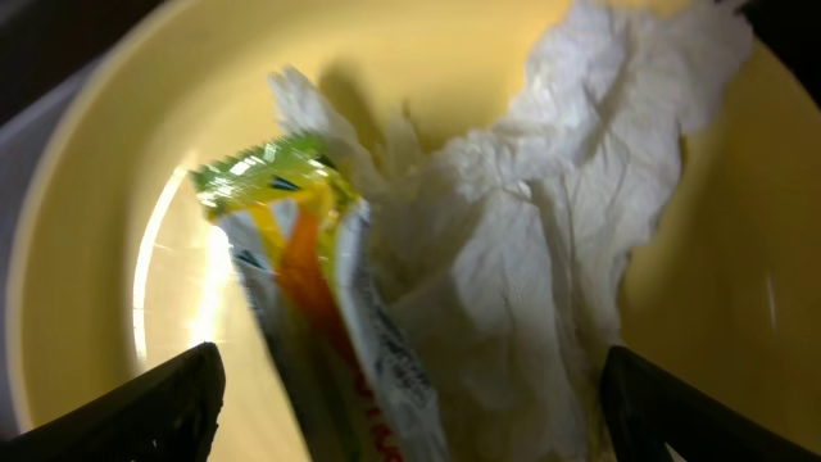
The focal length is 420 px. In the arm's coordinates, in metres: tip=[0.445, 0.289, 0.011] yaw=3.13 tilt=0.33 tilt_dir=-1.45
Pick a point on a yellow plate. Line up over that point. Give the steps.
Yellow plate: at (123, 289)
Spot straight below the gripper: (405, 382)
Gap right in the image ≈ -0.076 m
Gap up in the image ≈ 0.017 m
Image right, in the arm's axes = (cos(yaw), sin(yaw)) = (cos(3.13), sin(3.13)) = (-1.000, 0.012)
Image up, in the arm's axes = (-sin(yaw), cos(yaw)) = (-0.012, -1.000)
Move = gap right × image right + gap up × image up = -0.076 × (-1.000, 0.012) + 0.017 × (-0.012, -1.000) = (0.076, -0.018) m
Goal = tip + move = (0.445, 0.289) + (0.076, -0.018) = (0.521, 0.271) m
Length of the move = √(0.076² + (-0.018)²) = 0.078 m
Lined up already (within 0.02 m)? 0.078 ≥ 0.02, so no
